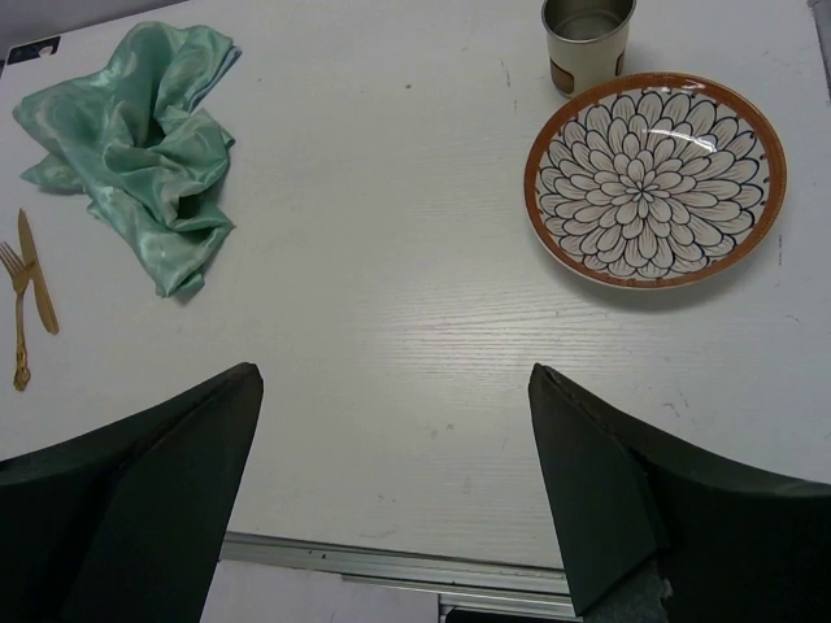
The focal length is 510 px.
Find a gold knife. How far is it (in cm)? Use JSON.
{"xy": [27, 243], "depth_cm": 68.8}
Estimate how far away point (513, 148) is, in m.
0.505
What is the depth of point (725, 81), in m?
0.461
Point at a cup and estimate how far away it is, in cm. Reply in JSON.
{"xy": [587, 29], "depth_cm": 45.9}
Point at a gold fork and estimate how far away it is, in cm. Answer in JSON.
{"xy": [18, 271], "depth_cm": 67.9}
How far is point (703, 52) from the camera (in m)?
0.474
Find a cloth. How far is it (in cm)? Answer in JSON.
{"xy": [125, 139], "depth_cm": 59.6}
